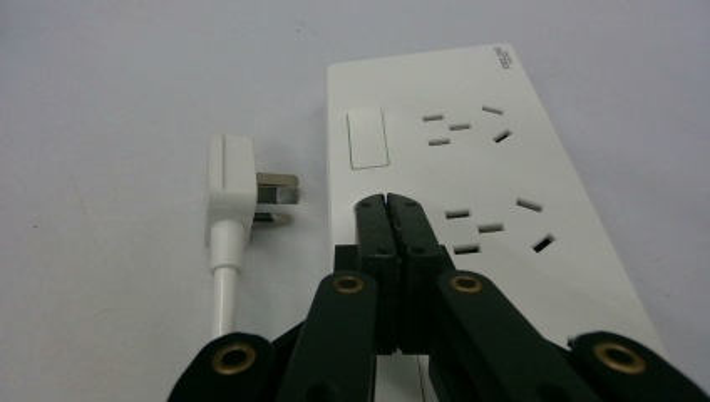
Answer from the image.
the white plug at (231, 188) depth	12.0 centimetres.
the white power strip at (468, 176) z distance from camera	12.5 centimetres.
Distance (the white power strip at (468, 176), the white plug at (231, 188))	8.0 centimetres.
